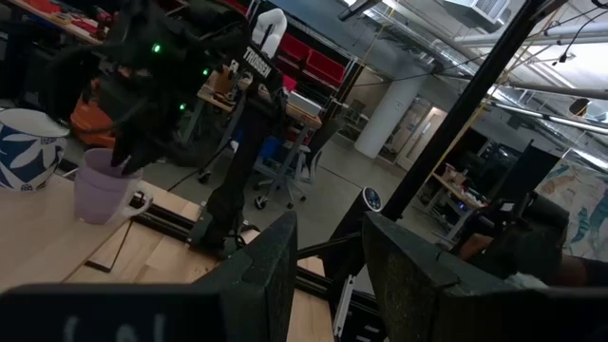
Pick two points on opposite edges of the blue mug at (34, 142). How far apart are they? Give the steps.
Physical span: about 12.3 cm
Edge pixels: (34, 111), (34, 190)
Span in the image = 190 - 111 = 79 px
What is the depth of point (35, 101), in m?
2.403
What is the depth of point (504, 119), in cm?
523.4
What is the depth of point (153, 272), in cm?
64.9
